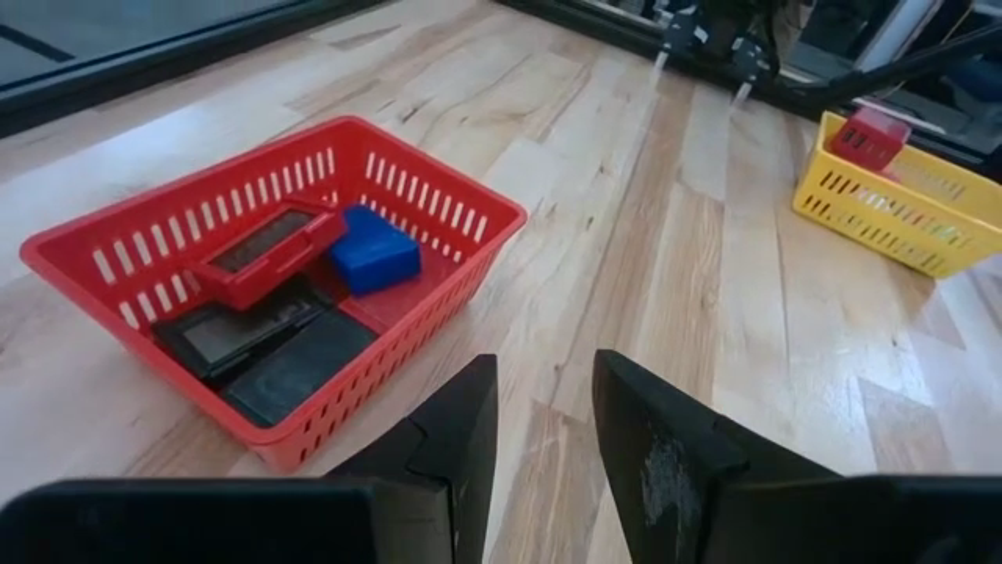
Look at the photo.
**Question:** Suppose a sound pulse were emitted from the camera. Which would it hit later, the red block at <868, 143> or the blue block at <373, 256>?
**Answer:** the red block

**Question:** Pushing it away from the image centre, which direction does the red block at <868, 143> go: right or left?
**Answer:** right

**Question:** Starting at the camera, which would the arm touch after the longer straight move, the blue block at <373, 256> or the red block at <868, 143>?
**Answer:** the red block

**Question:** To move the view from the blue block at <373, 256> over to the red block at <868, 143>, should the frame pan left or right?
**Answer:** right

